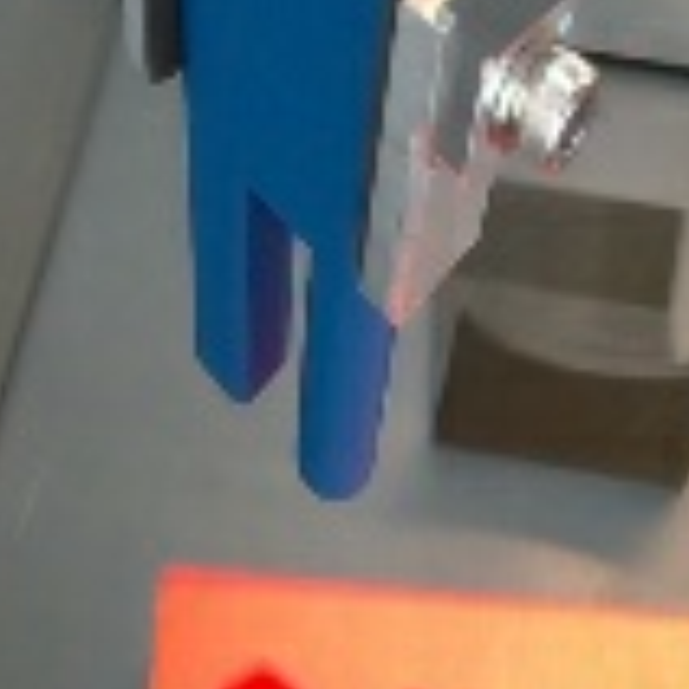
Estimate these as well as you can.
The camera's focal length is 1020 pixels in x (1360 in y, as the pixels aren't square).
Seen from the camera, of the surface at (x=646, y=243) and the surface at (x=302, y=113) the further one is the surface at (x=646, y=243).
Out of the surface at (x=152, y=48) and the surface at (x=237, y=672), the one further from the camera is the surface at (x=237, y=672).
The front-to-back separation from the surface at (x=172, y=594) back to the surface at (x=438, y=484) is 9.7 centimeters.
From where the picture was taken, the surface at (x=243, y=347) is about 18.6 centimeters away.
Going straight from the surface at (x=438, y=484) to the surface at (x=237, y=672) covers 14.3 centimeters.
